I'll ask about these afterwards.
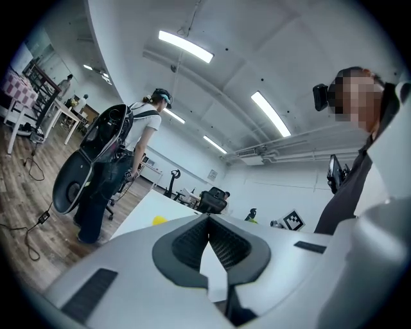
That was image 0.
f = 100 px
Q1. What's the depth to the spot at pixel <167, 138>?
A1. 14.9 feet

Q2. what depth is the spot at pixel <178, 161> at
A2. 15.5 feet

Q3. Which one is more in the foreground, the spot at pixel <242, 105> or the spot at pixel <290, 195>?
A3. the spot at pixel <290, 195>

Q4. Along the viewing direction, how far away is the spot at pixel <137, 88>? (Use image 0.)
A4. 9.3 feet

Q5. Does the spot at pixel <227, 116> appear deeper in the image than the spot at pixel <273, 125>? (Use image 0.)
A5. yes

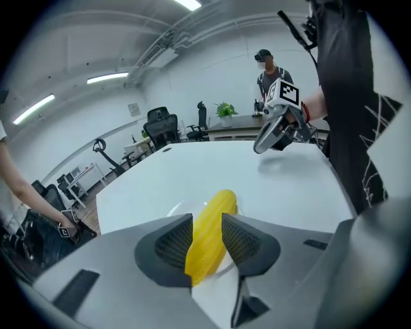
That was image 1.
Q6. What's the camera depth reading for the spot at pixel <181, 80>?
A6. 8.0 feet

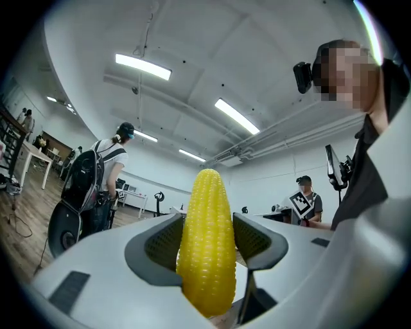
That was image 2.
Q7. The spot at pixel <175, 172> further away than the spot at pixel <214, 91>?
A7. yes

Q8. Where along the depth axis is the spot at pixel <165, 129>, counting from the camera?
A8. 12.3 feet

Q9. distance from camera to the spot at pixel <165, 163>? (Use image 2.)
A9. 15.3 feet

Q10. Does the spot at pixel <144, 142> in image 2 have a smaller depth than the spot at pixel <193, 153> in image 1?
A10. no

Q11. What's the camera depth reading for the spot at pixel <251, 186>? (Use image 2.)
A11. 10.4 feet

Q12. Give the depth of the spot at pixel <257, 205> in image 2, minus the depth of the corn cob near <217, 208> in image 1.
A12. 8.4 feet

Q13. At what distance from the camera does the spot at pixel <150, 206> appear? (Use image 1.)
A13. 0.7 feet

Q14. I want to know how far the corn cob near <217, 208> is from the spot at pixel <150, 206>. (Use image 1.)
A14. 0.6 feet

